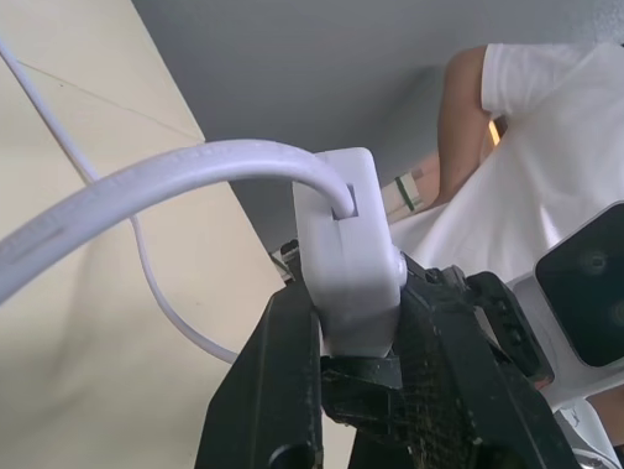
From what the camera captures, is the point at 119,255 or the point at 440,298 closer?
the point at 440,298

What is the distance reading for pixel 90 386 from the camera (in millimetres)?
208

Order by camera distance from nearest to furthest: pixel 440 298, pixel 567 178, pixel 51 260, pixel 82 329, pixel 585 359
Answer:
pixel 51 260 → pixel 440 298 → pixel 585 359 → pixel 82 329 → pixel 567 178

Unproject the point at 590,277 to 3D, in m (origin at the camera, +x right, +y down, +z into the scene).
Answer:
(0.087, 0.014, 0.150)

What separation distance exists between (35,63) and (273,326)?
1.024 feet

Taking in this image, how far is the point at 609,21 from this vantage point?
777 mm

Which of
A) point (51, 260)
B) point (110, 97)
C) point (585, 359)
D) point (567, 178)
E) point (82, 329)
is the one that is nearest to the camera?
point (51, 260)

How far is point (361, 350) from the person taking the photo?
0.10 m

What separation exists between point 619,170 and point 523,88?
0.19 metres

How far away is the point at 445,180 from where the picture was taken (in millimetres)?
771

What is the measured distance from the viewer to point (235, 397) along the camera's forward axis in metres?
0.07

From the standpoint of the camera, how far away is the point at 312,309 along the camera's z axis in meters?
0.08

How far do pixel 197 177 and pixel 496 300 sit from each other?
0.13 meters

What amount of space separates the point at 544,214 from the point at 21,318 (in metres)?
0.60

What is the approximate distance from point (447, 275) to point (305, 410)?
11.6cm

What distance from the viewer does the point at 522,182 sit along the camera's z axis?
66.7 centimetres

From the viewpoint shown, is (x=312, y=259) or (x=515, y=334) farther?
(x=515, y=334)

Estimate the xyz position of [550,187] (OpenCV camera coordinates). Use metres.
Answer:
(0.312, -0.061, 0.634)

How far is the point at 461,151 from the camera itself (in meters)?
0.75

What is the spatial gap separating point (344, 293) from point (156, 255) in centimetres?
24.8

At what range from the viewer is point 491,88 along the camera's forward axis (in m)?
0.72

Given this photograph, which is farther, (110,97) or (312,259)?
(110,97)

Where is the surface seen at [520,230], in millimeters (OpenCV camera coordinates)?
(278, -5, 646)
